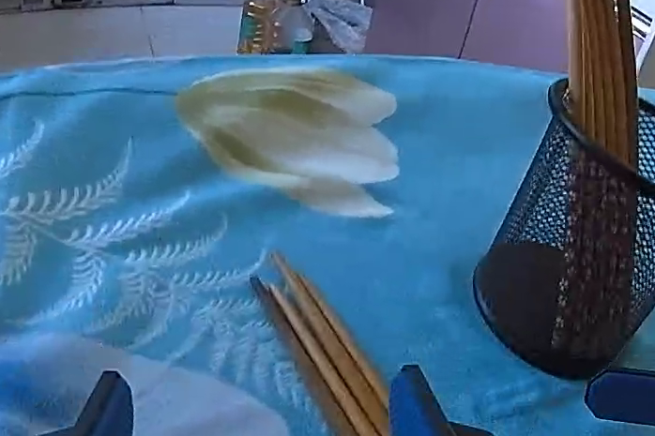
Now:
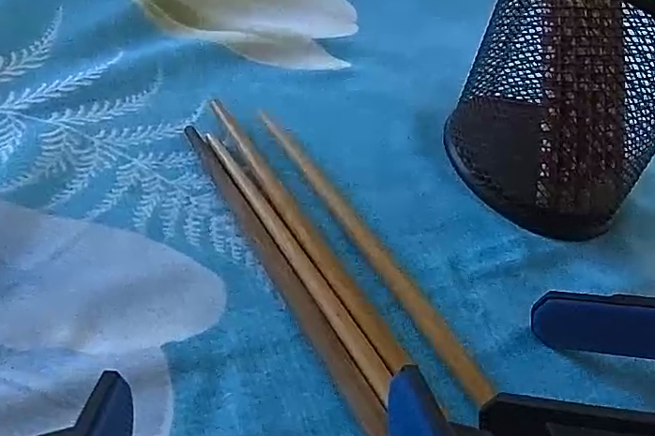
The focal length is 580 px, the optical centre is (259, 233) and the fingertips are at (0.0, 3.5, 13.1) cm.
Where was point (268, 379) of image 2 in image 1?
out of view
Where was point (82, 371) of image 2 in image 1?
out of view
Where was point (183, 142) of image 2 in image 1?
[248, 291]
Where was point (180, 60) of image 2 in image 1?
[242, 205]
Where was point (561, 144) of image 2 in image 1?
[576, 298]
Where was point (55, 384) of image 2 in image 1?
out of view
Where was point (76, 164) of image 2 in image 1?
[155, 307]
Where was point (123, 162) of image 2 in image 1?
[196, 308]
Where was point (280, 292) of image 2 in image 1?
[333, 432]
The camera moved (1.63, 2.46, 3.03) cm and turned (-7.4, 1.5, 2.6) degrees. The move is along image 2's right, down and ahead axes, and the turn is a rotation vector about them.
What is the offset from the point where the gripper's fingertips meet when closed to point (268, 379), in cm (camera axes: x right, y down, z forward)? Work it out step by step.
In image 1: out of view, so can't triangulate
Estimated depth ≈ 14.3 cm
Right of the camera = (x − centre x) × depth ÷ focal length = (268 − 259) × 14.3 ÷ 580 = 0.2 cm
Down from the camera = (y − centre y) × depth ÷ focal length = (379 − 233) × 14.3 ÷ 580 = 3.6 cm
From the fingertips = (right, down, depth) − fingertips = (0.2, 3.6, 14.3) − (0.0, 3.5, 13.1) = (0.2, 0.1, 1.2) cm
Between the fingers? maybe
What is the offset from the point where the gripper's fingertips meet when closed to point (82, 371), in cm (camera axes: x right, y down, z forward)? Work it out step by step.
In image 1: out of view, so can't triangulate
Estimated depth ≈ 13.7 cm
Right of the camera ≈ -4.4 cm
Down from the camera ≈ 3.4 cm
From the fingertips = (right, down, depth) − fingertips = (-4.4, 3.4, 13.7) − (0.0, 3.5, 13.1) = (-4.4, -0.1, 0.6) cm
Between the fingers? maybe
